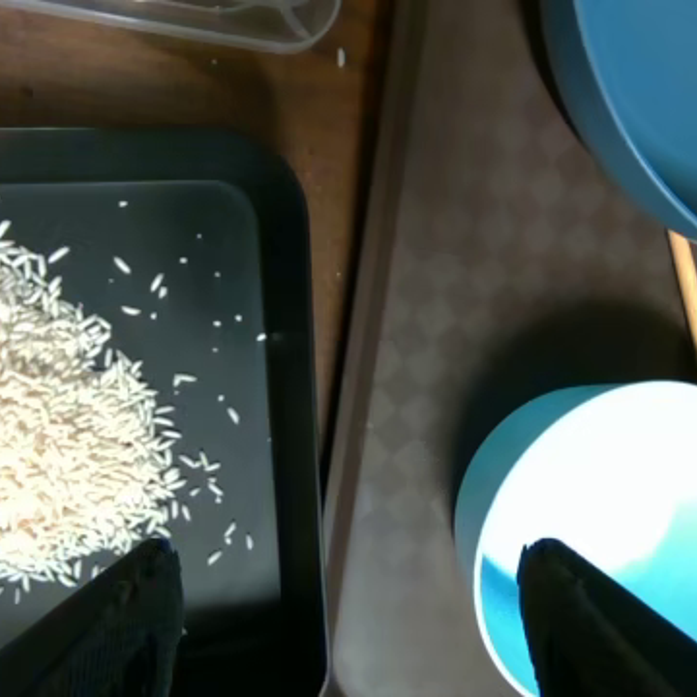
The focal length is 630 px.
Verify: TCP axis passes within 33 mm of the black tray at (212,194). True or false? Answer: false
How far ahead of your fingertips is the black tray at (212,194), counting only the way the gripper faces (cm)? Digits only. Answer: 13
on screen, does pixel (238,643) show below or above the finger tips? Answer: below
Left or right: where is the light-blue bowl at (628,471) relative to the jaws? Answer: right
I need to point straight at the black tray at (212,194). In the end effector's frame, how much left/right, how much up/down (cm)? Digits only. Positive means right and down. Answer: -4, -3
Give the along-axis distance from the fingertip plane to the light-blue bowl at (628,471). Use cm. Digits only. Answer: 13
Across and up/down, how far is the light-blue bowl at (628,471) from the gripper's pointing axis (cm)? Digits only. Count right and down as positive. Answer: 11, 8
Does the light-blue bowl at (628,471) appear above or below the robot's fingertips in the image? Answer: above
